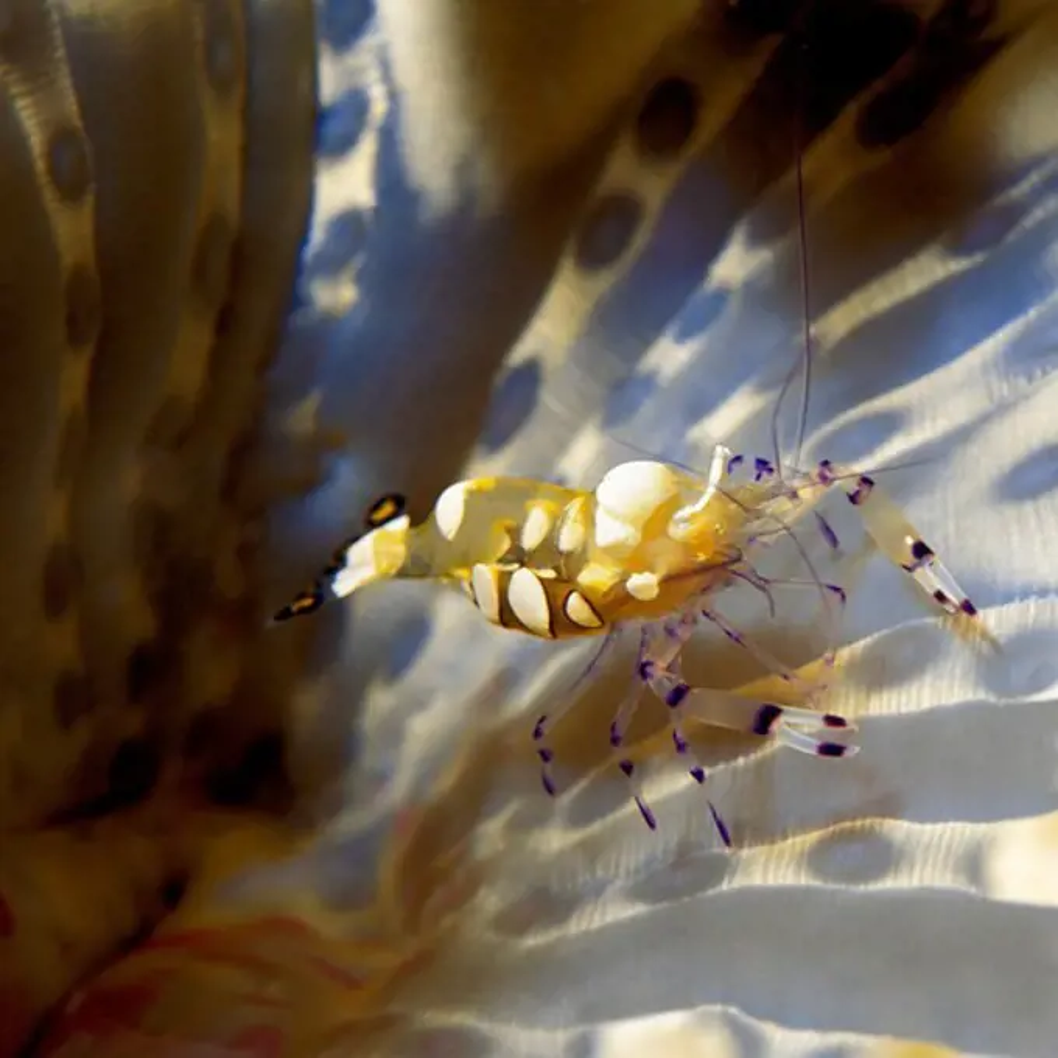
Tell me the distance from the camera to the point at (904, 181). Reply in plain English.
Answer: The z-distance from the camera to the point at (904, 181) is 2.8 inches.
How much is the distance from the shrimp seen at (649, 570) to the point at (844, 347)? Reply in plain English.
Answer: The straight-line distance between the shrimp seen at (649, 570) and the point at (844, 347) is 0.4 inches.
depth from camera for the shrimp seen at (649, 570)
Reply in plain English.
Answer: From where the picture was taken, the shrimp seen at (649, 570) is about 2.9 inches away.
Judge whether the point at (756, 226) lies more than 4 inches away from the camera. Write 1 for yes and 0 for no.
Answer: 0
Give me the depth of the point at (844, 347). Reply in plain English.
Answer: The range from the camera to the point at (844, 347) is 2.8 inches.
